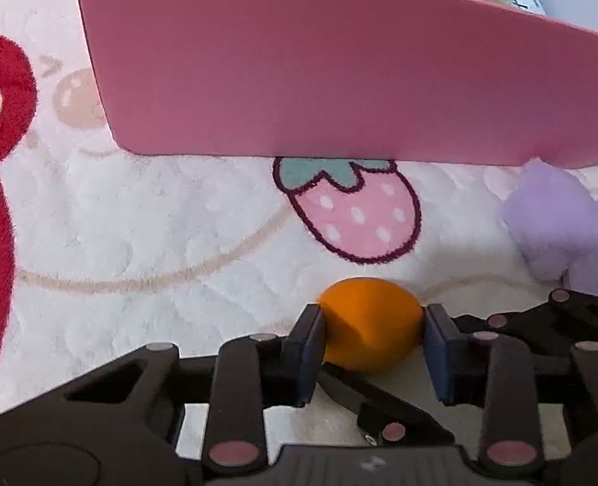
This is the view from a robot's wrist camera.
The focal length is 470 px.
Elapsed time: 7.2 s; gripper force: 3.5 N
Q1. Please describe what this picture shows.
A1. A dark gripper holds a rounded orange object above a white quilted fabric with printed designs, with a pink box-like object behind it and a soft purple item to the right.

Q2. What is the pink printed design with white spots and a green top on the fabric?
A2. It is a strawberry.

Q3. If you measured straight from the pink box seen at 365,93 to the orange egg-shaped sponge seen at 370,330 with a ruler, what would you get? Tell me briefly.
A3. About 3.6 in apart.

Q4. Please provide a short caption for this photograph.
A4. Robotic gripper holding an orange object

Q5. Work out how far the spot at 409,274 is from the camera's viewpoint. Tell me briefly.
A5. 8.4 in, roughly.

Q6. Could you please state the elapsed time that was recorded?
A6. The recorded elapsed time is 7.2 s.

